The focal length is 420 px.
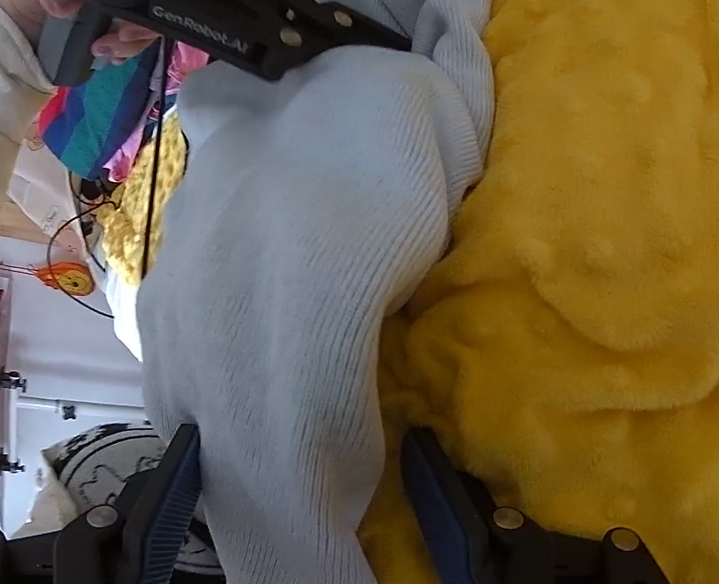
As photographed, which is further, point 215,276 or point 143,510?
point 215,276

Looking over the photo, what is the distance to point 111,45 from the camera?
0.13m

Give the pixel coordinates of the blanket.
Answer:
[660, 194]

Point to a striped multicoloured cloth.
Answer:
[104, 118]

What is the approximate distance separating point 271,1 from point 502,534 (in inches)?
5.79

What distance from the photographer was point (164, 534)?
2.79 inches

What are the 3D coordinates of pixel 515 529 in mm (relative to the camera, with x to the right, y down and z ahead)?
(32, 45, 70)

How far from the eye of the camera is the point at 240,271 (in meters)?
0.10

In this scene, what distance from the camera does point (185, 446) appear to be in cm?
9.4

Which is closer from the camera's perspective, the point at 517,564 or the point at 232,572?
the point at 517,564

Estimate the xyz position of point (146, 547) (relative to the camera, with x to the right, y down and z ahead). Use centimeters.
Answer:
(-3.9, 4.8, 6.1)

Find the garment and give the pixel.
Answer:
[310,262]

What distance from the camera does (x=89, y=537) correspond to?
0.188 feet

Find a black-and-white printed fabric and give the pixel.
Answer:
(111, 468)

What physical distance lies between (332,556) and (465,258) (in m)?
0.08

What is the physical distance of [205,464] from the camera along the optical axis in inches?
3.87

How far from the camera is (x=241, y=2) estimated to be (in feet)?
0.33

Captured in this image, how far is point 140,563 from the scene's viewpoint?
0.06 metres

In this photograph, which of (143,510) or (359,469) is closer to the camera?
(143,510)

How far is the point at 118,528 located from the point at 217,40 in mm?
128

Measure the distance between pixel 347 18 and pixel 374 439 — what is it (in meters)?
0.12
